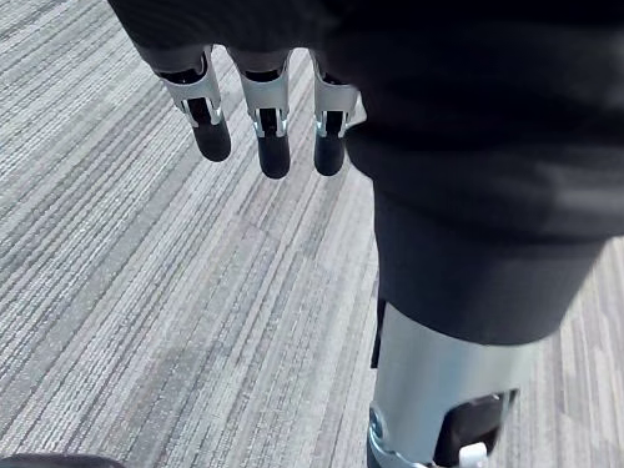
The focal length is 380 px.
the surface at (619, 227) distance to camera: 0.057 m.
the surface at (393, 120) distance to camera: 0.061 m.
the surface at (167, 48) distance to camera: 0.087 m.
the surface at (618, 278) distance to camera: 0.724 m.
